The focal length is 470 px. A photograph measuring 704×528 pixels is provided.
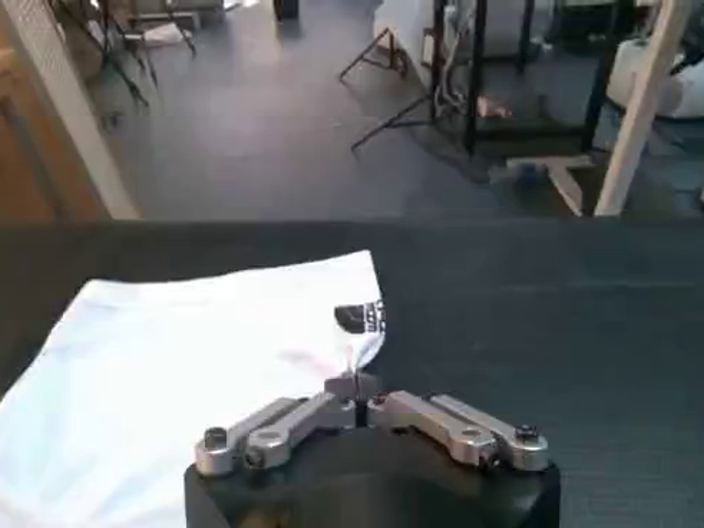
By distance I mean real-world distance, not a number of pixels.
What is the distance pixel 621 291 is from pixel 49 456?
29.1 cm

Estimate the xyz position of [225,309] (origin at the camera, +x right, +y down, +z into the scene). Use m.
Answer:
(-0.071, 0.025, 0.261)

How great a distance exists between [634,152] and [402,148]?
103.3 cm

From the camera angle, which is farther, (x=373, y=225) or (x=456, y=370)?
(x=373, y=225)

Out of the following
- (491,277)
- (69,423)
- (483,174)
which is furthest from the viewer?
(483,174)

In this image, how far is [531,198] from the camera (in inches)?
71.24

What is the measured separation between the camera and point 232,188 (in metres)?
2.056

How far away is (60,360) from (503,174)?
1929mm

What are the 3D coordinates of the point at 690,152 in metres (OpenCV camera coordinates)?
(1.441, -0.473, 2.033)

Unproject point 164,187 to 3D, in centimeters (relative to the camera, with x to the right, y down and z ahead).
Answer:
(-86.4, -35.2, 211.3)

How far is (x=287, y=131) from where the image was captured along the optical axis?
2.501 metres

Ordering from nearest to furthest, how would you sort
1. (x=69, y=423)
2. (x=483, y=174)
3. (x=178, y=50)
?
(x=69, y=423) → (x=483, y=174) → (x=178, y=50)

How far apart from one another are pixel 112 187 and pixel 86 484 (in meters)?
0.990

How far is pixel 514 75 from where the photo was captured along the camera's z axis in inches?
117.07

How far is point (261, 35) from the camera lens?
420.5 cm

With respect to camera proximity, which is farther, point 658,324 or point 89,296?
point 89,296

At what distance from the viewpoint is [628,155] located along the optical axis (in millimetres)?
1416

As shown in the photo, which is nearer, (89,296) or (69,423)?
(69,423)

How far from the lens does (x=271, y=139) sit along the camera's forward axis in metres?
2.436

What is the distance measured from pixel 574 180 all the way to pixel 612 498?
6.186 ft

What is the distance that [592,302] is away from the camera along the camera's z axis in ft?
0.814

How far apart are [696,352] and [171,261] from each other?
0.958ft

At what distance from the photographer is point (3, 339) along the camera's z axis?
0.840 ft
